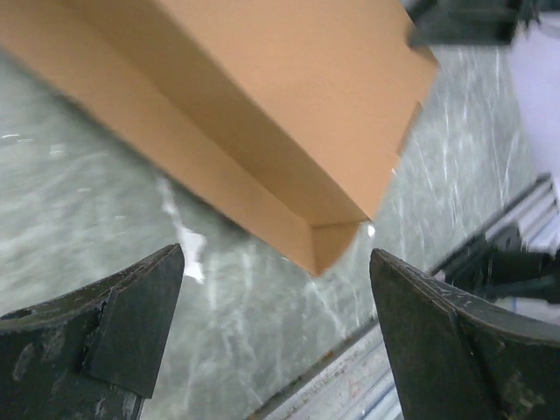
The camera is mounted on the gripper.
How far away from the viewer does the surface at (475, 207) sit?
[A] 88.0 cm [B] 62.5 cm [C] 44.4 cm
[C] 44.4 cm
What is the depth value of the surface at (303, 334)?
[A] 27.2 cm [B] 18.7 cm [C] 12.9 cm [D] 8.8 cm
[A] 27.2 cm
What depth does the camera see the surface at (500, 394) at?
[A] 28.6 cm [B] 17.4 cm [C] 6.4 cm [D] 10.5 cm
[C] 6.4 cm
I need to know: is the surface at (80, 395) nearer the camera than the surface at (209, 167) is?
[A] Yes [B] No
[A] Yes
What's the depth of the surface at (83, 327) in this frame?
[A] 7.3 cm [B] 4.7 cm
[A] 7.3 cm
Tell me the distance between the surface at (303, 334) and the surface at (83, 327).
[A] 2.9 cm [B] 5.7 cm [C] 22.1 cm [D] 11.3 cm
[C] 22.1 cm
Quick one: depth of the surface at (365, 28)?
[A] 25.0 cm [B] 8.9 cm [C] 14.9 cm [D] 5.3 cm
[A] 25.0 cm
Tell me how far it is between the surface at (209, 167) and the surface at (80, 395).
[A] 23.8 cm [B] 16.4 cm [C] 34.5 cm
[B] 16.4 cm
